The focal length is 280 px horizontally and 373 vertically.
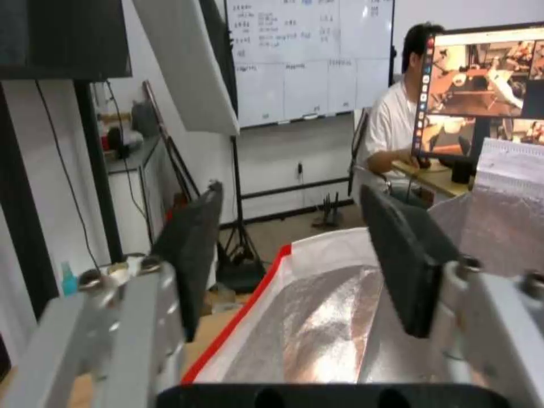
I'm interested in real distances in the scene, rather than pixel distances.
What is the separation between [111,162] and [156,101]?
1093 mm

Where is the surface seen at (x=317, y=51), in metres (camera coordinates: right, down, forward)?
(0.416, -1.084, 2.645)

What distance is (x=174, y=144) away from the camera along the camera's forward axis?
2.70 m

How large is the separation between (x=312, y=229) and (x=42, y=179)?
2.39 m

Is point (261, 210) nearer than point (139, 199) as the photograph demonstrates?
No

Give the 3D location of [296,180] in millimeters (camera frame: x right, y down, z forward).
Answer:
(256, -185, 3086)

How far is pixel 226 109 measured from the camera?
145.3cm

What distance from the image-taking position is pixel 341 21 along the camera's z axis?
263.4cm

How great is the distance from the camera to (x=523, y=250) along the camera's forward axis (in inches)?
9.57

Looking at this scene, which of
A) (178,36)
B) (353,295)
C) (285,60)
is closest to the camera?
(353,295)

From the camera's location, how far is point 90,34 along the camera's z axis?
3.089 feet

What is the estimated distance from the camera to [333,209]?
3172 millimetres

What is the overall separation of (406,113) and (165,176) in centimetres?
210.3

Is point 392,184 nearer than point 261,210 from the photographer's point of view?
Yes

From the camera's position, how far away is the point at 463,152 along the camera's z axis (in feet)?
3.45

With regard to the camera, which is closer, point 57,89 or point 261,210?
point 57,89

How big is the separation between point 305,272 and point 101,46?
1149 mm

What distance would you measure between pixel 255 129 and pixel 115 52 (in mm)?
1721

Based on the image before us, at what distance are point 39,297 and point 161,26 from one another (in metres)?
1.15

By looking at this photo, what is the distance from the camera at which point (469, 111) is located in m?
1.04

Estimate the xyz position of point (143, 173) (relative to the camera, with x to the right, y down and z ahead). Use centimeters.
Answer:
(-79.0, -13.4, 166.5)

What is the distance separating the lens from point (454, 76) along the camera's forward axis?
3.509 feet

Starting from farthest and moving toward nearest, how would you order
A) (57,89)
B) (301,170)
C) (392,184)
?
(301,170), (392,184), (57,89)
